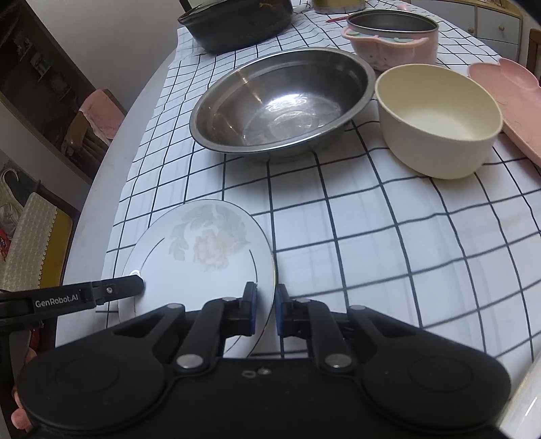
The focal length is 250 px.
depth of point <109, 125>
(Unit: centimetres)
Relative to the camera, point <109, 125> sits at a depth of 84 centimetres.

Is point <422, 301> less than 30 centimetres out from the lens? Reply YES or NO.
YES.

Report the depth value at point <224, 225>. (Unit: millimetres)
From where the picture was taken, point <224, 225> is about 182 millimetres away.

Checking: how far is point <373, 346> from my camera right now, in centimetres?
Point <373, 346> is at a depth of 6 centimetres.

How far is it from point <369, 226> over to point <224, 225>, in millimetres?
Between point <369, 226> and point <224, 225>, the distance is 107 millimetres.

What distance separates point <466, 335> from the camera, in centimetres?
Point <466, 335> is at a depth of 11 centimetres.

